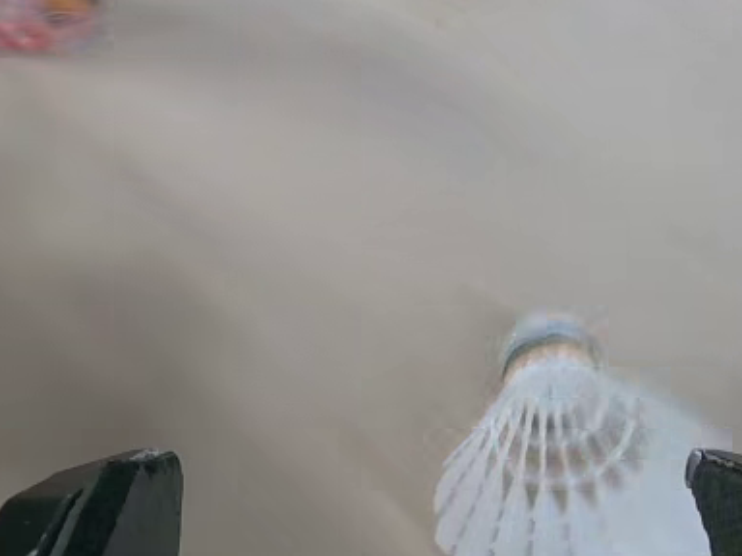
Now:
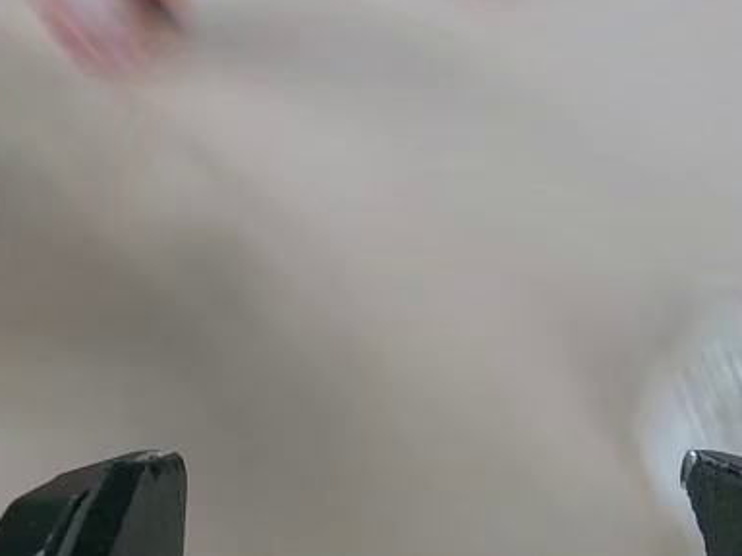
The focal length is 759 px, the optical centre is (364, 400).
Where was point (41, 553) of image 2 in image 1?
on the gripper
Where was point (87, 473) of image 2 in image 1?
on the gripper
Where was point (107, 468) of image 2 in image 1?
on the gripper
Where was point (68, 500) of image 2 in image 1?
on the gripper
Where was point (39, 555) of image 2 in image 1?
on the gripper
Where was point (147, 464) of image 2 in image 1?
on the gripper
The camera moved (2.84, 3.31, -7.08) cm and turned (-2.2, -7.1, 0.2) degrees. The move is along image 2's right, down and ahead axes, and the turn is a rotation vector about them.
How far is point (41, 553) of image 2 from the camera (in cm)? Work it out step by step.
Match in image 1: it moves with the camera, so can't triangulate
Depth ~ 6.6 cm
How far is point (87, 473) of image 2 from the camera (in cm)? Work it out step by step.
Match in image 1: it moves with the camera, so can't triangulate
Depth ~ 8.2 cm
